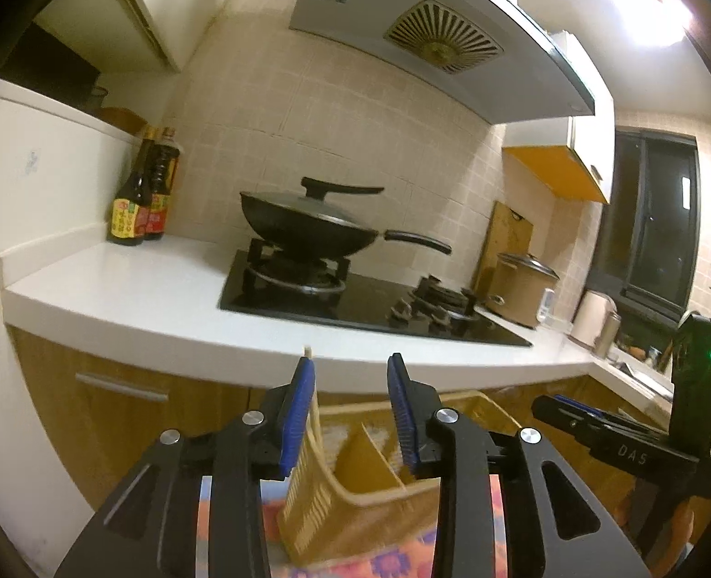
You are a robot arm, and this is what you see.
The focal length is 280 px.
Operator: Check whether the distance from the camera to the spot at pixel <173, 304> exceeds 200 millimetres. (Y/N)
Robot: Y.
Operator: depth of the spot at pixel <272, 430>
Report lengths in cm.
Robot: 7.4 centimetres.
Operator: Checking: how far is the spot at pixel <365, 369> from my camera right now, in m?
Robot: 0.336 metres.
